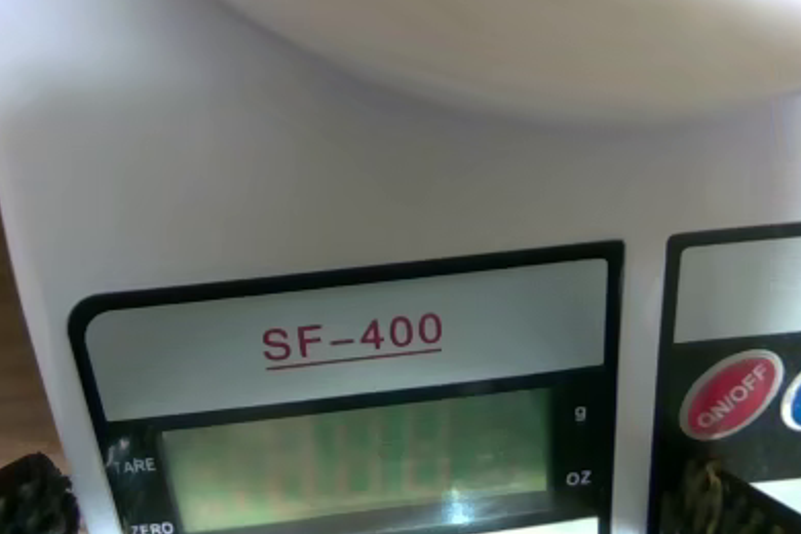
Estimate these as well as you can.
**Question:** To aim at the scale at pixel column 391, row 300, must I shift up or down in what my camera sees? Return JSON.
**Answer:** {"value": "up"}

**Question:** What's the camera's distance to the scale? Report lengths in inches. Roughly is fine. Return JSON.
**Answer:** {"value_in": 3}

